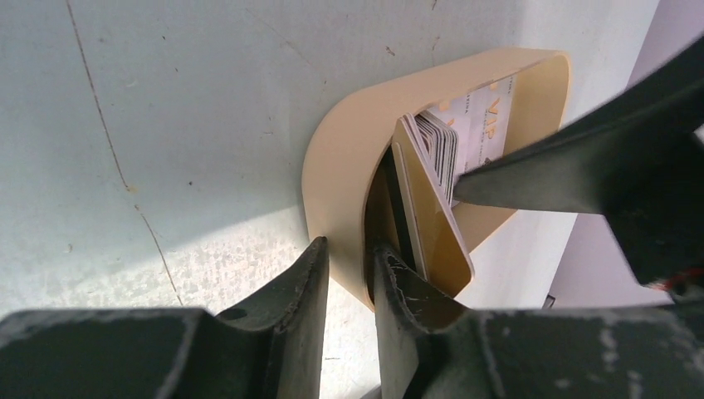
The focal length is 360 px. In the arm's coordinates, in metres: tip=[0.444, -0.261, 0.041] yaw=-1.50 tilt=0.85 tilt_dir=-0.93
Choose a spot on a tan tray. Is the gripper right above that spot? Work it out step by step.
Tan tray: pixel (345, 205)
Where the gripper would land: (308, 219)
Error right in the image ~ -0.007 m (as if seen from straight overhead; perspective puts the point's pixel right of the landing spot)
Error up in the image ~ 0.023 m
Image right, in the arm's axes = (cos(yaw), sin(yaw)) = (cos(-1.50), sin(-1.50)) = (0.071, -0.997)
Image up, in the arm's axes = (-sin(yaw), cos(yaw)) = (0.997, 0.071)
Move = error right * image right + error up * image up = -0.007 * (0.071, -0.997) + 0.023 * (0.997, 0.071) = (0.022, 0.009) m
Goal = tip + move = (0.444, -0.261) + (0.022, 0.009) = (0.466, -0.252) m
Length of the move = sqrt(0.022**2 + 0.009**2) = 0.024 m
Lined up (within 0.02 m)? 0.024 >= 0.02, so no
